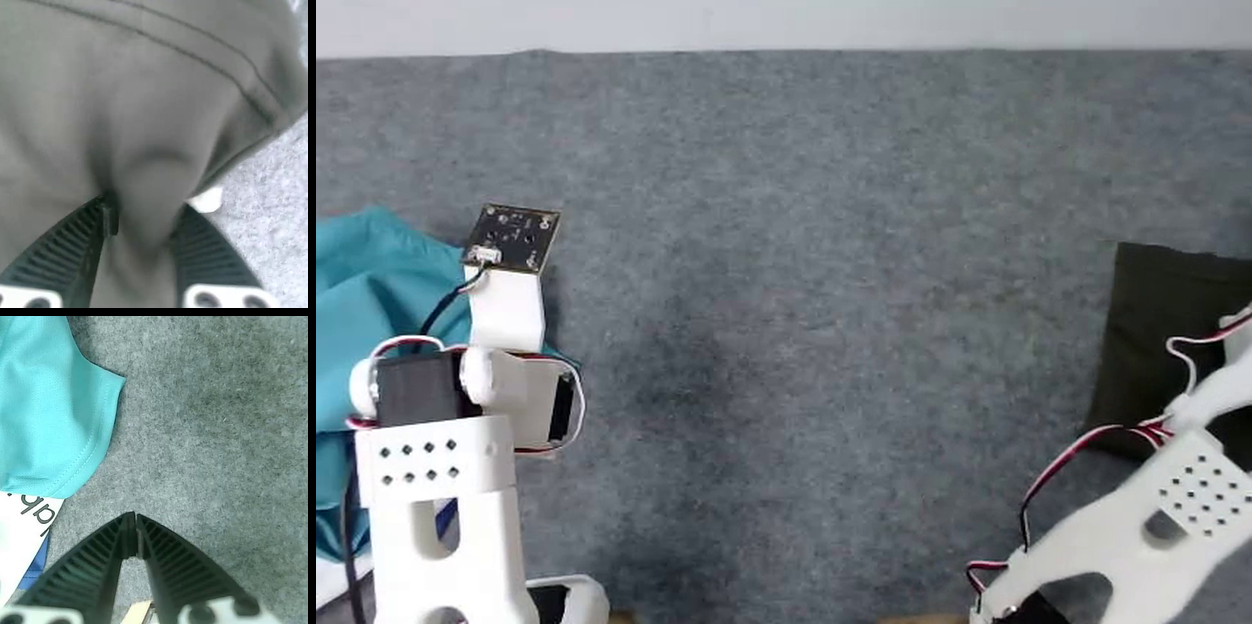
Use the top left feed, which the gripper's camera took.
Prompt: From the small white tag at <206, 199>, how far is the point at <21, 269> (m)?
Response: 0.101 m.

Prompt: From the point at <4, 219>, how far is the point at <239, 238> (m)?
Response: 0.129 m.

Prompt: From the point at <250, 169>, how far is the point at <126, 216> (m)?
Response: 0.074 m.

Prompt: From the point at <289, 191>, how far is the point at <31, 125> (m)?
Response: 0.141 m.

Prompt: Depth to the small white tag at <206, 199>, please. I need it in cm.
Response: 15.7 cm.

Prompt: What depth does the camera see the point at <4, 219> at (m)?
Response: 0.133 m.

